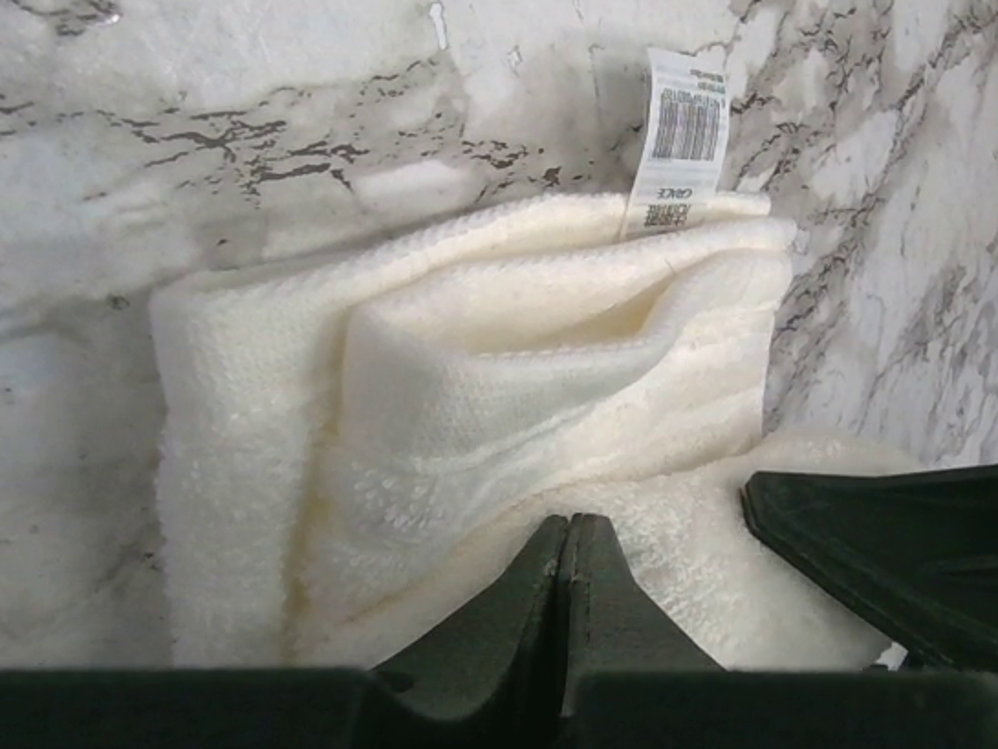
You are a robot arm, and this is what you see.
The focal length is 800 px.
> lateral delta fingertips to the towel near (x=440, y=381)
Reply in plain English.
Roughly 0.6 inches left.
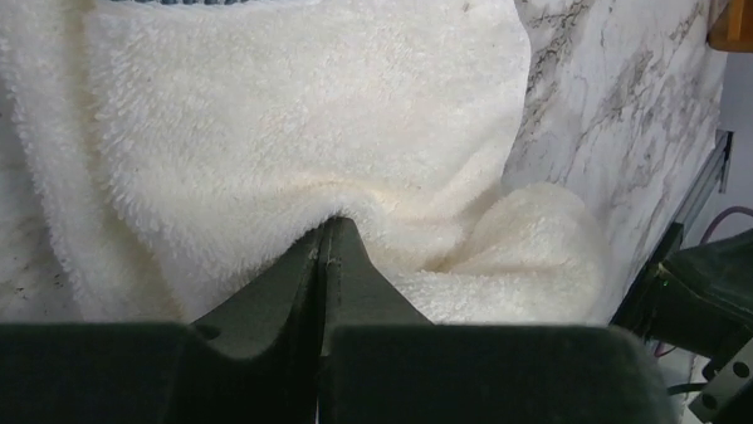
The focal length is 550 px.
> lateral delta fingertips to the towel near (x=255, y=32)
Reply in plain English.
Roughly 0.5 inches left.
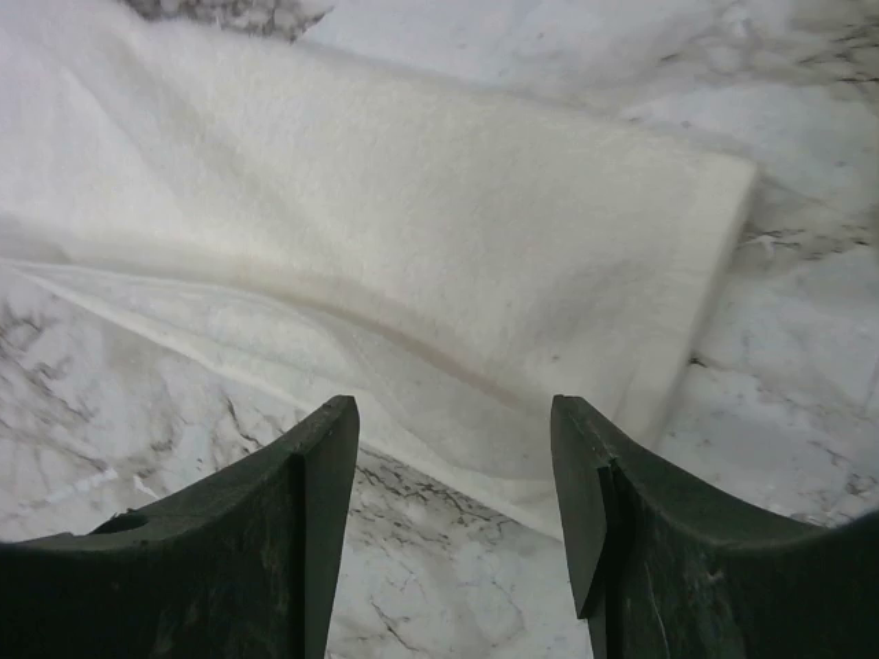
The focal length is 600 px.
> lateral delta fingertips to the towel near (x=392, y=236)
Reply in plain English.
Roughly 1.1 inches left.
